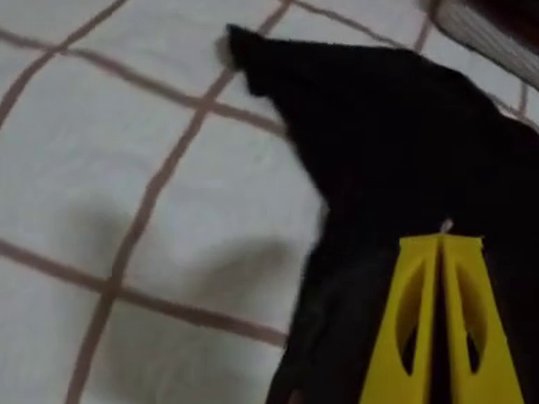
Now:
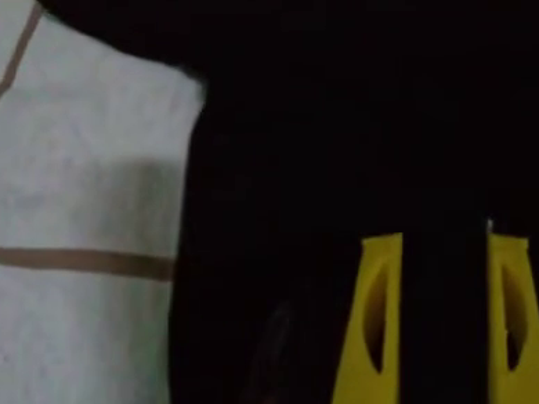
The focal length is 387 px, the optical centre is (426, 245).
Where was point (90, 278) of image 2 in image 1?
[221, 335]
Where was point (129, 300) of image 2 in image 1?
[248, 359]
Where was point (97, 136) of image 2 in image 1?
[239, 237]
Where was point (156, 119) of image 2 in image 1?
[282, 237]
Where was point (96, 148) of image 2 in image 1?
[237, 245]
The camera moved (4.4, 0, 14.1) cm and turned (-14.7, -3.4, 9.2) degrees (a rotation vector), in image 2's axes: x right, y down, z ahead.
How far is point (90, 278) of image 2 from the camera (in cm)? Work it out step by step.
Match in image 1: (221, 335)
Lens distortion: too large to triangulate
Depth by eye ≈ 16.3 cm
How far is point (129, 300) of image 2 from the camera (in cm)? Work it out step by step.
Match in image 1: (248, 359)
Lens distortion: too large to triangulate
Depth by eye ≈ 17.1 cm
